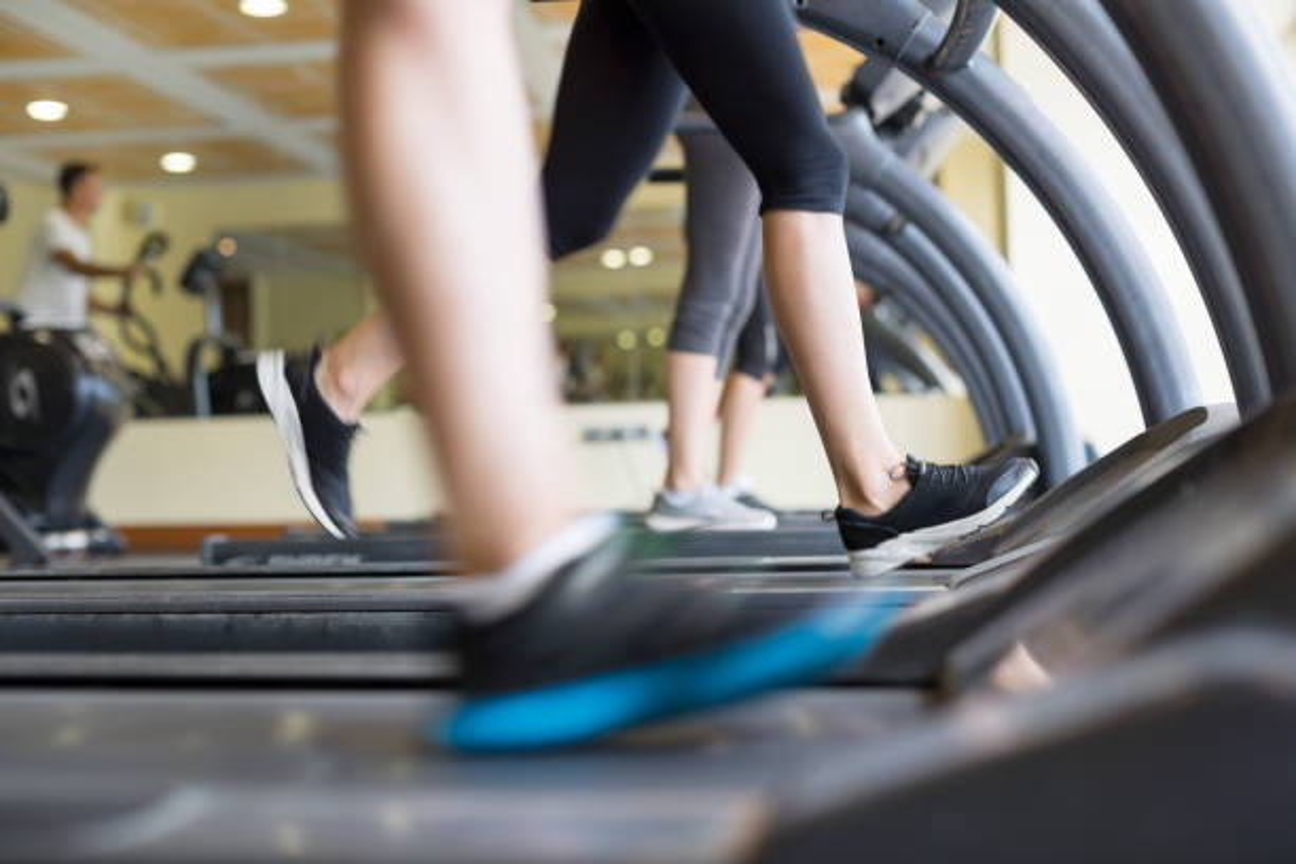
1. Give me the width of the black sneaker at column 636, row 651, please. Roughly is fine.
~11 cm
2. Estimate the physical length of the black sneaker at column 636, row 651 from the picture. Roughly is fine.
~26 cm
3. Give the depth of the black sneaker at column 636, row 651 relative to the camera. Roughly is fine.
~115 cm
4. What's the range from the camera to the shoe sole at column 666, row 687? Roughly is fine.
~115 cm
